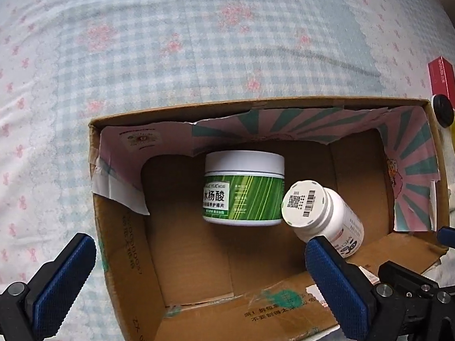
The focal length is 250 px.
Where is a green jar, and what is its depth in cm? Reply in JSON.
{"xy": [244, 194], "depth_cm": 17.8}
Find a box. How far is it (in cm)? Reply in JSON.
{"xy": [185, 339], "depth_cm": 15.5}
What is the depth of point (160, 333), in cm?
16.6
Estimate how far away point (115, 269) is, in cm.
14.1
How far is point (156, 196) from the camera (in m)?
0.230
